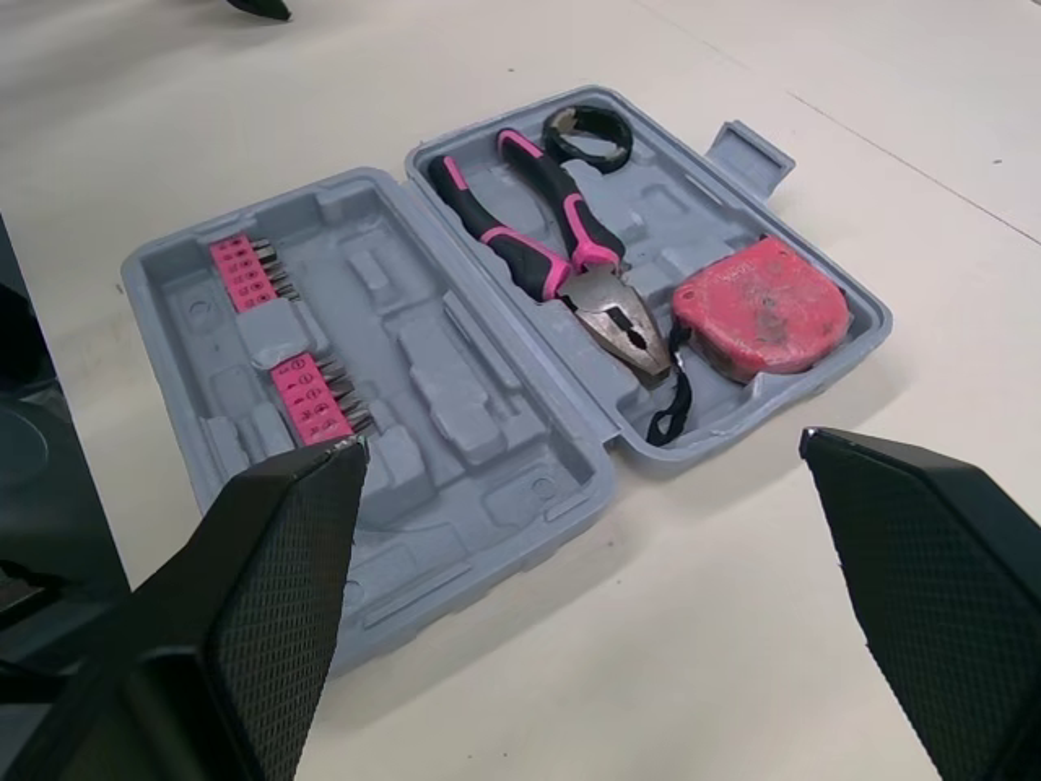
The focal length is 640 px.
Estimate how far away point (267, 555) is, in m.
0.066
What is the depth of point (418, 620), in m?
0.183
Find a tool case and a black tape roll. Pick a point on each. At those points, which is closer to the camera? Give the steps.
Tool case: at (496, 402), depth ≈ 23.0 cm
Black tape roll: at (576, 121), depth ≈ 32.9 cm
Depths: 23.0 < 32.9
Closer to the camera: tool case
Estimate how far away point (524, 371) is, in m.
0.232
